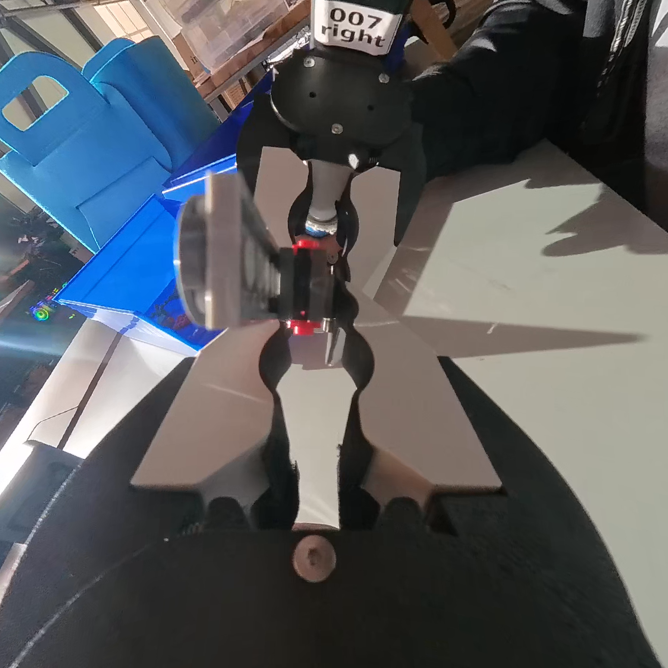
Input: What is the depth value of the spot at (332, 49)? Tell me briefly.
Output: Somewhere near 18cm.
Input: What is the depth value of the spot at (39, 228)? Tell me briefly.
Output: Somewhere near 301cm.
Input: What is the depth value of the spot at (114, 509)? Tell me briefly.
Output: Somewhere near 6cm.
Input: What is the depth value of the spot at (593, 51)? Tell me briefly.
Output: Somewhere near 26cm.
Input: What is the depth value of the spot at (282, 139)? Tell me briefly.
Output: Somewhere near 17cm.
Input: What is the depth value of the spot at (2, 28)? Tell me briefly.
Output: Somewhere near 442cm.
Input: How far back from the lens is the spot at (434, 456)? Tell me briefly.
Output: 7cm or so.
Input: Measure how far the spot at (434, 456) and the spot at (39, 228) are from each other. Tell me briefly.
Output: ~415cm
